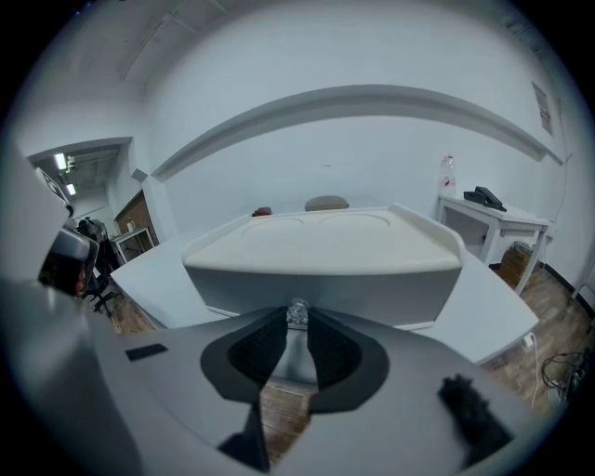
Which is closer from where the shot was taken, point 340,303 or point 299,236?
point 340,303

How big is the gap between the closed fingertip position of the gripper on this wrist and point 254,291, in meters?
0.031

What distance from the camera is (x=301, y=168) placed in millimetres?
999

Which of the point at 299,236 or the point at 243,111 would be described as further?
the point at 243,111

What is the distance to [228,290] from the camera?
0.113 meters

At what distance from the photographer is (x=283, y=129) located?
2.978 ft

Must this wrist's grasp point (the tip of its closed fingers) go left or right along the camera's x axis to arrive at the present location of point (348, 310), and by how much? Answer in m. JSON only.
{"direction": "right", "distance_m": 0.046}

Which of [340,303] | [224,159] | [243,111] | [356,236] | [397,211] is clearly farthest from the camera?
[224,159]

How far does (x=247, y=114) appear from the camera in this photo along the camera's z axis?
0.819 metres

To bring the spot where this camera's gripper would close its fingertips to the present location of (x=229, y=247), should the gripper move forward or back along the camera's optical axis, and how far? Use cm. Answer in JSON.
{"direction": "forward", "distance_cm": 3.1}

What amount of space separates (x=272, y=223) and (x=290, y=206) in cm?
61.5

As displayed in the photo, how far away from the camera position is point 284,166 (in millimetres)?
1021

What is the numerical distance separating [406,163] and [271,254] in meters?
1.178

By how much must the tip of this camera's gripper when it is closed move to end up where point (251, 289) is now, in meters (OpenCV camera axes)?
(-0.032, -0.009, 0.005)

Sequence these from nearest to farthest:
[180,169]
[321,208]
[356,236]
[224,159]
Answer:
[356,236]
[321,208]
[224,159]
[180,169]

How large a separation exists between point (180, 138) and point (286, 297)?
1786 millimetres

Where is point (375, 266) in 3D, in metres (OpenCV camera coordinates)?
(0.053, 0.020, 0.088)

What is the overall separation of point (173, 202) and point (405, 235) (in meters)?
2.333

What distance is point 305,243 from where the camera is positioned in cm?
12.7

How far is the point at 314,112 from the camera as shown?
2.652 feet

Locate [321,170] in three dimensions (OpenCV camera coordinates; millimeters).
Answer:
(173, -497, 971)

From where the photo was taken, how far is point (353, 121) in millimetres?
773

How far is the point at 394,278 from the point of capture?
8.3 centimetres

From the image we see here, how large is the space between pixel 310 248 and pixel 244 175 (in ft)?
4.108

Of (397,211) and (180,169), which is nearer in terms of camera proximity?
(397,211)

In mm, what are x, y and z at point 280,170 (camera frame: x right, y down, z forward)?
(-138, -532, 1043)

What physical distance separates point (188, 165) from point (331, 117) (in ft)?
5.031
